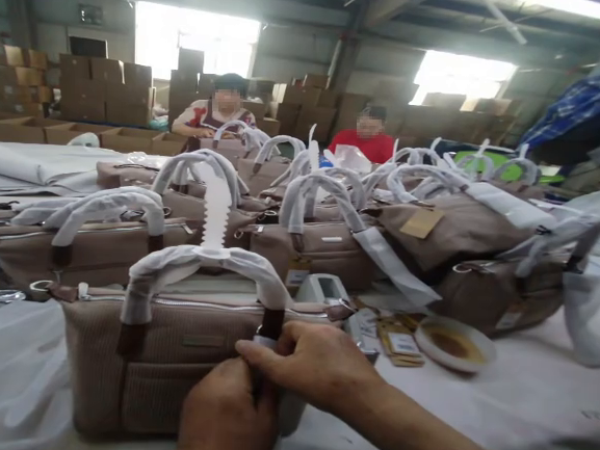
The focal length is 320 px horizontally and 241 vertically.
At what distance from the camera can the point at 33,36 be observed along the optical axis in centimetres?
461.7

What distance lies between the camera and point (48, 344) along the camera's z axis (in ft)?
1.327

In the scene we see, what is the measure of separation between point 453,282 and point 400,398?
1.458 ft

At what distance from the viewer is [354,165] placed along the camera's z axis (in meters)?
1.646

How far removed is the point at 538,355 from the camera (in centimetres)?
66.9

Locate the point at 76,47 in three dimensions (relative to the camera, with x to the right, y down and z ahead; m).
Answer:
(-3.847, -4.088, 4.757)

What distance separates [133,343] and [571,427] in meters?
0.617

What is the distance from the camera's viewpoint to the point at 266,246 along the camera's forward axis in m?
0.601

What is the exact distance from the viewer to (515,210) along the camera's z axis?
66.8cm

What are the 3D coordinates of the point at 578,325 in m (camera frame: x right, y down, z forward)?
(0.491, 0.238, 0.702)

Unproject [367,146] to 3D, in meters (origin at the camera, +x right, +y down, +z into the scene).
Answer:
(0.439, -0.719, 2.276)

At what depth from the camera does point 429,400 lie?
52.4 cm

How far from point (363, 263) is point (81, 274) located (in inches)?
20.78

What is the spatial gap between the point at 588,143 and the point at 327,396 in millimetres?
2347

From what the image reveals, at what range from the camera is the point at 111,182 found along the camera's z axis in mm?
877

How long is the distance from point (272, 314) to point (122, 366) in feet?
0.545

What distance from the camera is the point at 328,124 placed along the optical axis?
6102 millimetres
